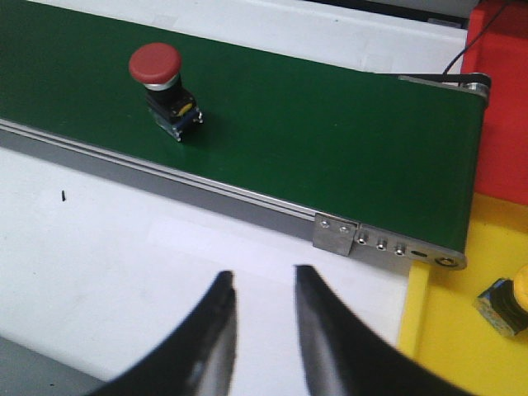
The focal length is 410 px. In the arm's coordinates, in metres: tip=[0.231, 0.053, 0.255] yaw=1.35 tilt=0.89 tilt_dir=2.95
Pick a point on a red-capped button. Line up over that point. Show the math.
Red-capped button: pixel (154, 63)
Where the gripper would land: (286, 384)
Error right in the image ~ -0.083 m
Error up in the image ~ 0.196 m
Image right, in the arm's axes = (cos(yaw), sin(yaw)) = (cos(1.35), sin(1.35)) = (0.219, 0.976)
Image up, in the arm's axes = (-sin(yaw), cos(yaw)) = (-0.976, 0.219)
Move = error right * image right + error up * image up = -0.083 * (0.219, 0.976) + 0.196 * (-0.976, 0.219) = (-0.209, -0.038) m
Target = tip + move = (0.231, 0.053) + (-0.209, -0.038) = (0.022, 0.015) m
Length of the move = sqrt((-0.209)**2 + (-0.038)**2) = 0.212 m
Lined up before moving (within 0.02 m)? 0.212 >= 0.02, so no
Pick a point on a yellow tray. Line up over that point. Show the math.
Yellow tray: pixel (446, 336)
Where the gripper would land: (286, 384)
Error right in the image ~ 0.131 m
Error up in the image ~ 0.033 m
Image right, in the arm's axes = (cos(yaw), sin(yaw)) = (cos(1.35), sin(1.35)) = (0.219, 0.976)
Image up, in the arm's axes = (-sin(yaw), cos(yaw)) = (-0.976, 0.219)
Move = error right * image right + error up * image up = 0.131 * (0.219, 0.976) + 0.033 * (-0.976, 0.219) = (-0.004, 0.135) m
Target = tip + move = (0.231, 0.053) + (-0.004, 0.135) = (0.227, 0.188) m
Length of the move = sqrt((-0.004)**2 + 0.135**2) = 0.135 m
Lined up before moving (within 0.02 m)? 0.135 >= 0.02, so no
